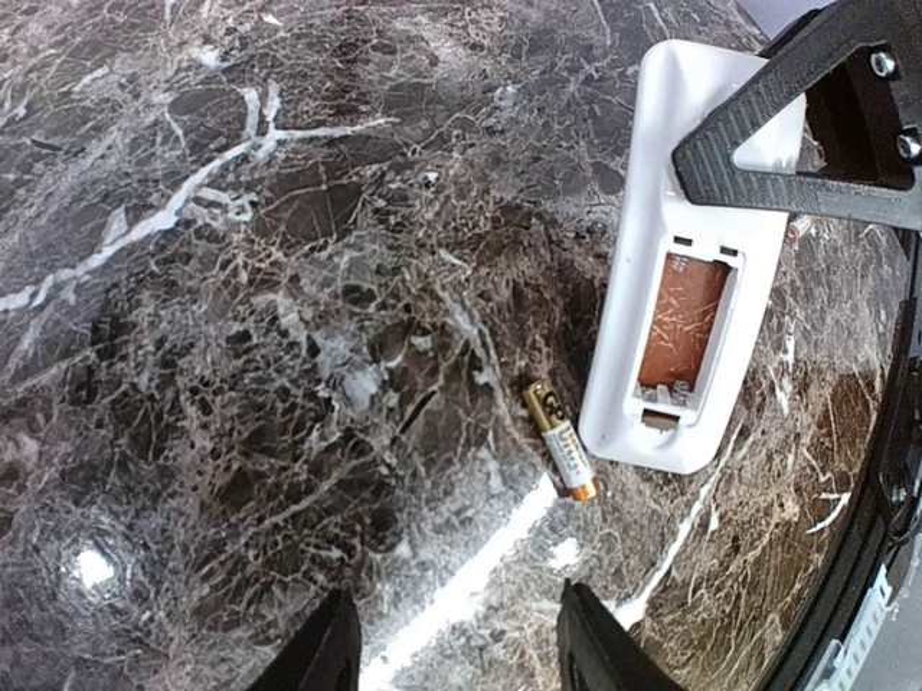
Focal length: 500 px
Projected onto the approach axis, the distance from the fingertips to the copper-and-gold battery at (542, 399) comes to 8 centimetres.
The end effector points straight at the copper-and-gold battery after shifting 3 centimetres right and 1 centimetre up.
